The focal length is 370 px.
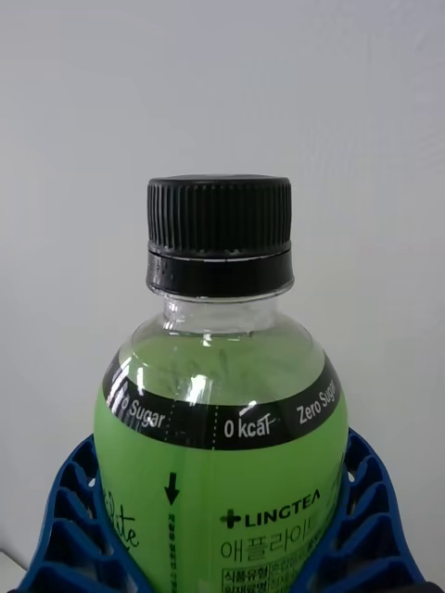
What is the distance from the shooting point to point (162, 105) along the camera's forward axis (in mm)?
264

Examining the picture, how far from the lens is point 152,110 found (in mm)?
268

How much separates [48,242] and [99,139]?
0.368 ft

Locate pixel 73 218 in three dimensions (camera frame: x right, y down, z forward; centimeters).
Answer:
(-13.2, -7.1, 32.4)

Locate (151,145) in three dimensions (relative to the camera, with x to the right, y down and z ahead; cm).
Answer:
(-5.3, -11.5, 27.5)

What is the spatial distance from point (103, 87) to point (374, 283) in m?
0.25

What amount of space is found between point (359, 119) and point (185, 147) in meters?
0.12

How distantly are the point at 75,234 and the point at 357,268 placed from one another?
0.792 ft

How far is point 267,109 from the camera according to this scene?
0.23 metres

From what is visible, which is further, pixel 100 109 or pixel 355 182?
pixel 100 109

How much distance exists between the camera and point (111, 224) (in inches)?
12.13

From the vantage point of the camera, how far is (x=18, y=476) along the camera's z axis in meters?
0.47

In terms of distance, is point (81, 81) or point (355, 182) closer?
point (355, 182)

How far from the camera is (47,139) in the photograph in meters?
0.32

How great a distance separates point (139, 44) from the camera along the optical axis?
260 mm

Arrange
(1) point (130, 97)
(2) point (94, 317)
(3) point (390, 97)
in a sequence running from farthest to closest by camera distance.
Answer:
1. (2) point (94, 317)
2. (1) point (130, 97)
3. (3) point (390, 97)

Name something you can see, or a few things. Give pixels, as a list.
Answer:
- green bottle (222, 445)

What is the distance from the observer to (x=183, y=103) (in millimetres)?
257
